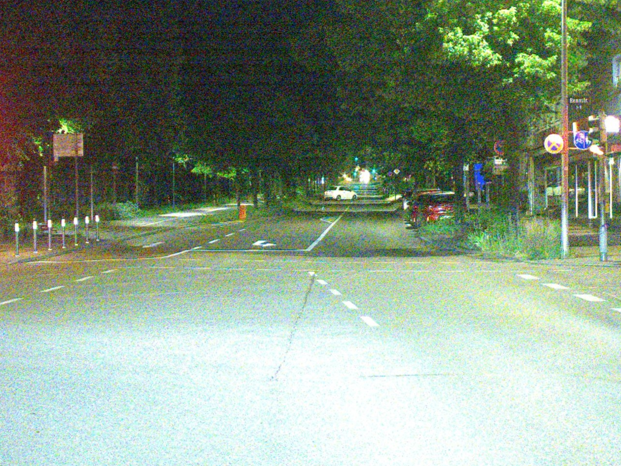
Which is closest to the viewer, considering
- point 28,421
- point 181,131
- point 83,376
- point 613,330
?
point 28,421

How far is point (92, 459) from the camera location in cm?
940

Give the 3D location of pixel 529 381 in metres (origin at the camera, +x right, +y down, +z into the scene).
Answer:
(1.77, 1.20, 13.59)

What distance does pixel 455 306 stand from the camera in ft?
73.0

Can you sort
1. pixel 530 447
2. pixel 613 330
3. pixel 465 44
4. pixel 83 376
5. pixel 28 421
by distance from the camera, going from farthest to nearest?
pixel 465 44, pixel 613 330, pixel 83 376, pixel 28 421, pixel 530 447

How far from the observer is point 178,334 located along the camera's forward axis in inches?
690

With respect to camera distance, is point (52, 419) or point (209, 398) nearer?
point (52, 419)

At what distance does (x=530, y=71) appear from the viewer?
3943 cm

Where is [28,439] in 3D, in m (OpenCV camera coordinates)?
(-1.70, 1.24, 10.13)

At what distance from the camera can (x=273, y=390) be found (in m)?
12.5

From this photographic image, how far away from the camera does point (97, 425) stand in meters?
10.7

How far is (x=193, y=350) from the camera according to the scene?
1581 centimetres

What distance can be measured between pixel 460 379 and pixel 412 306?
882 cm

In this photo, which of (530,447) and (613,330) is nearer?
(530,447)

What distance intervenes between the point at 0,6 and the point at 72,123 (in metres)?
5.11

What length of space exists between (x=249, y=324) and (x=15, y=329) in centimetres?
270

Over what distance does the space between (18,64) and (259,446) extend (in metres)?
53.2

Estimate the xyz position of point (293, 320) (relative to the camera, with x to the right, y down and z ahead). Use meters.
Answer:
(-0.20, 1.02, 19.80)

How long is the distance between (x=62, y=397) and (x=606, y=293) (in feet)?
48.5

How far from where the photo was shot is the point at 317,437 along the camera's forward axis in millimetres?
10225

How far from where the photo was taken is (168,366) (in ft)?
47.5

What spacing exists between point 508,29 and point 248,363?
83.5ft
